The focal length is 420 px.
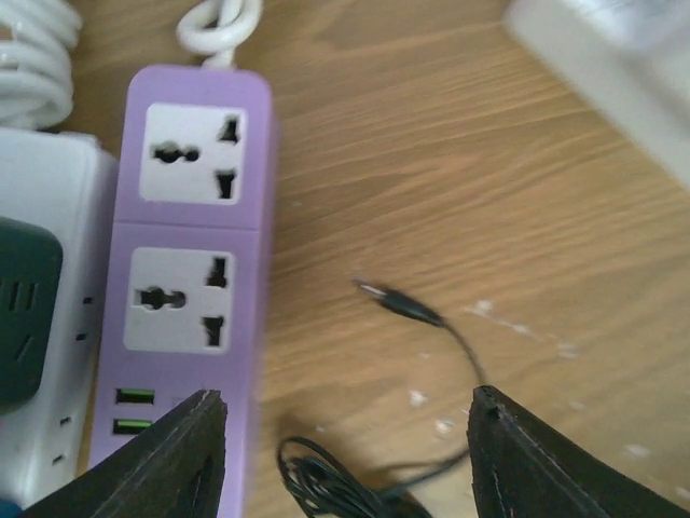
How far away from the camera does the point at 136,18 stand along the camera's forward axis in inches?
6.96

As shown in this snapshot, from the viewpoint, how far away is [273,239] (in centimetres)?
17.2

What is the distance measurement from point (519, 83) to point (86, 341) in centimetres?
20.3

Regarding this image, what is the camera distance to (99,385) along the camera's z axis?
0.440 ft

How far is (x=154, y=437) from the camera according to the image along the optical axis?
2.76 inches

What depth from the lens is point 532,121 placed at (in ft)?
0.600

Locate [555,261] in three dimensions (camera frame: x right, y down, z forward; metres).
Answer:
(0.090, -0.001, 0.177)

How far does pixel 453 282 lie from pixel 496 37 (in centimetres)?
11.1

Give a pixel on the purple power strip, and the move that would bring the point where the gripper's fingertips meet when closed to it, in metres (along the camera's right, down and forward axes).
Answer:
(192,270), offset (-0.050, -0.032, 0.044)

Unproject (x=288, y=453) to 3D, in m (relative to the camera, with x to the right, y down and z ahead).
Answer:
(-0.021, 0.074, 0.164)

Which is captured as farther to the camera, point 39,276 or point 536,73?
point 536,73

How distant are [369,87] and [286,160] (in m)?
0.048

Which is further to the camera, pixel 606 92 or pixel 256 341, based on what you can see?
pixel 606 92

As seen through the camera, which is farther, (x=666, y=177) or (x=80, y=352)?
(x=666, y=177)

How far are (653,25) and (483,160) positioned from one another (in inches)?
2.88

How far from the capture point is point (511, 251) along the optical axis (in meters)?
0.177

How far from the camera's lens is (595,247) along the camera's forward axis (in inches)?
7.05

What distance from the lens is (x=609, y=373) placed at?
0.571ft
